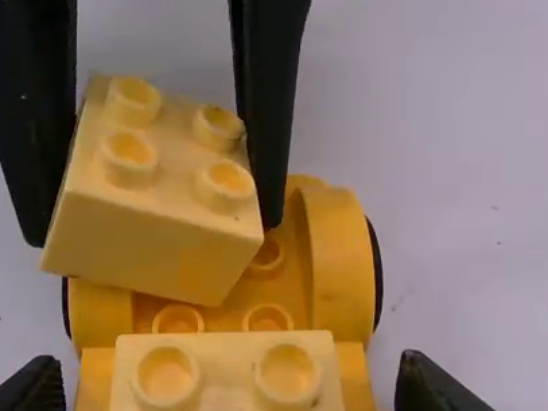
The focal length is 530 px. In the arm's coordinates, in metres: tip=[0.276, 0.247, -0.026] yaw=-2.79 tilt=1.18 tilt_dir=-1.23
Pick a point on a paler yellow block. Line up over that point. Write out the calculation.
Paler yellow block: at (158, 217)
Spot straight below the gripper: (227, 384)
Offset right in the picture: about -0.010 m
Offset up in the picture: about 0.012 m
Picture right, in the arm's axes = (cos(yaw), sin(yaw)) = (cos(-2.79), sin(-2.79)) = (-0.939, -0.344)
Picture up, in the arm's axes = (-sin(yaw), cos(yaw)) = (0.344, -0.939)
Move = offset right * picture right + offset up * picture up = -0.010 * (-0.939, -0.344) + 0.012 * (0.344, -0.939) = (0.014, -0.008) m
Target = tip + move = (0.276, 0.247) + (0.014, -0.008) = (0.290, 0.239) m
Length of the move = sqrt(0.014^2 + (-0.008)^2) = 0.016 m
Already lined up (within 0.02 m)? 0.016 < 0.02, so yes
